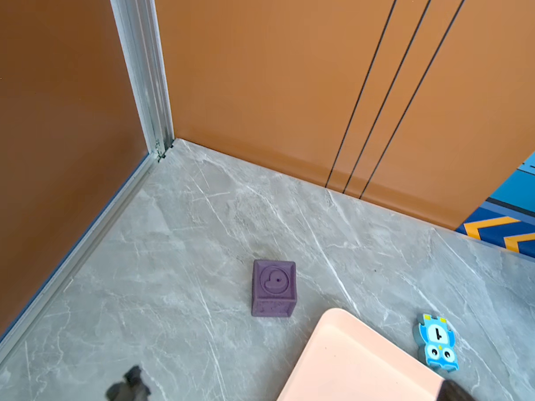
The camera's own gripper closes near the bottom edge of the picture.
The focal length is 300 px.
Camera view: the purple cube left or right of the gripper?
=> Left
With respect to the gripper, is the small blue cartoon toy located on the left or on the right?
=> Right
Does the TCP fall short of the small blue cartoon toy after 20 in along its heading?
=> No
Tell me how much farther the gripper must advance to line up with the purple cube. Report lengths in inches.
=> ~9.4 in
